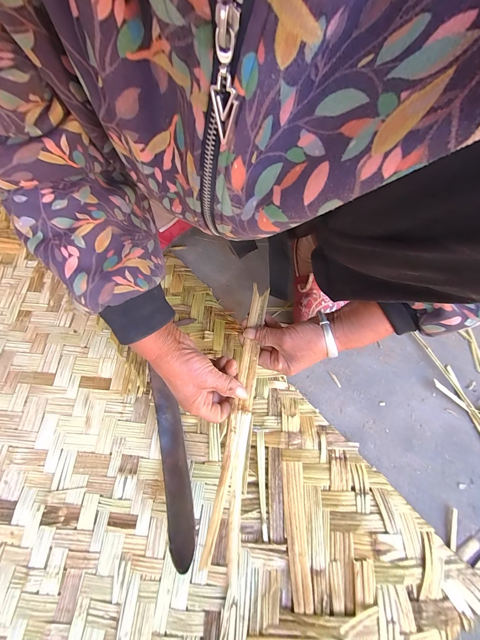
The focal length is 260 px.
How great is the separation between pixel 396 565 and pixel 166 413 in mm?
350

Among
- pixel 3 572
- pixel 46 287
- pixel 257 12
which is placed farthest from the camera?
pixel 46 287

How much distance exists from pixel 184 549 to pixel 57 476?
223 millimetres

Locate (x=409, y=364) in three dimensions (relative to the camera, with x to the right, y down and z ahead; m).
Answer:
(0.279, 0.073, 0.421)

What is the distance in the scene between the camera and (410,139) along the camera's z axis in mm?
87

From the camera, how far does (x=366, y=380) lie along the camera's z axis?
0.413m

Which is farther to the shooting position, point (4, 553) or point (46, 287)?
point (46, 287)

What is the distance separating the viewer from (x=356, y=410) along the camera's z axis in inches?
15.73

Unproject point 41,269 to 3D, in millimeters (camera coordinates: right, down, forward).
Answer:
(-389, -99, 502)

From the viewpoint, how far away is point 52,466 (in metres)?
0.386

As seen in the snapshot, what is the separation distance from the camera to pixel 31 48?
0.140 meters

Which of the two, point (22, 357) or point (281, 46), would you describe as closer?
point (281, 46)

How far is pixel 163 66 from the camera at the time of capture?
138mm

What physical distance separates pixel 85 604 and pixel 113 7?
1.839 feet

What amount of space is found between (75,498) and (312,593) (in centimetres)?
33.9

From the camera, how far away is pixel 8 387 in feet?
1.404

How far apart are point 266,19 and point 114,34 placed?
0.266ft

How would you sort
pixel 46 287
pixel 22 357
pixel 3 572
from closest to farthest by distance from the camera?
pixel 3 572 < pixel 22 357 < pixel 46 287

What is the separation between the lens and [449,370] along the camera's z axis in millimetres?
412

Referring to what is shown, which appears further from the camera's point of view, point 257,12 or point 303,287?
point 303,287

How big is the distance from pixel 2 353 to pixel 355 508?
0.610 meters

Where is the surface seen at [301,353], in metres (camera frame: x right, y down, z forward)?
(0.073, 0.040, 0.306)

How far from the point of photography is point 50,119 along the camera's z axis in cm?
18.3
